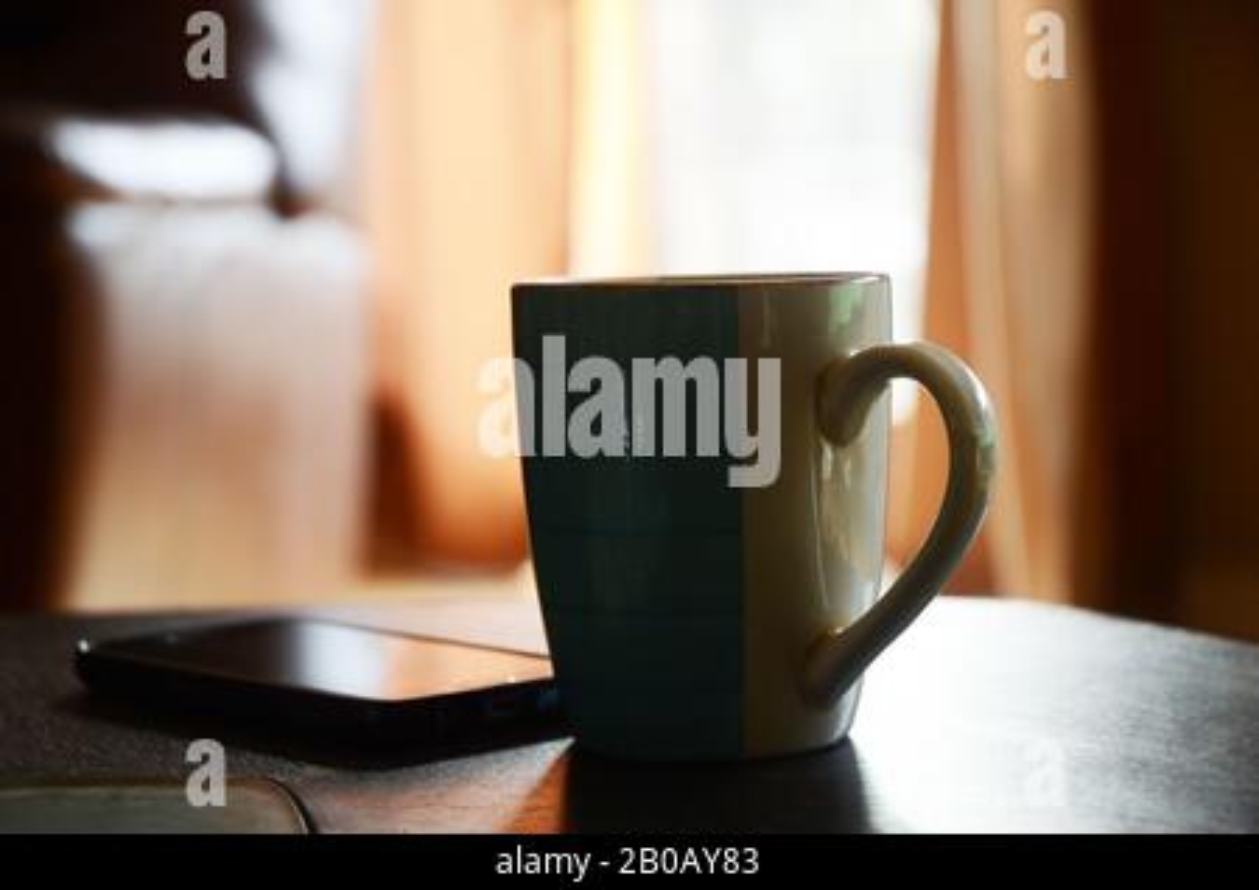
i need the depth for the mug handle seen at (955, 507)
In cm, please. Maybe 72.7 cm.
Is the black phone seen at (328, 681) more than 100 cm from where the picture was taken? no
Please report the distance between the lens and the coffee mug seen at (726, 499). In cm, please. Maybe 74.0 cm.
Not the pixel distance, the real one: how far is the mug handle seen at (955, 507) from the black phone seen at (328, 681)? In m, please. It's about 0.160 m.
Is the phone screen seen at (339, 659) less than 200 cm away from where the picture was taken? yes
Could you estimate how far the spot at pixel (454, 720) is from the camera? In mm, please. The spot at pixel (454, 720) sits about 757 mm away.
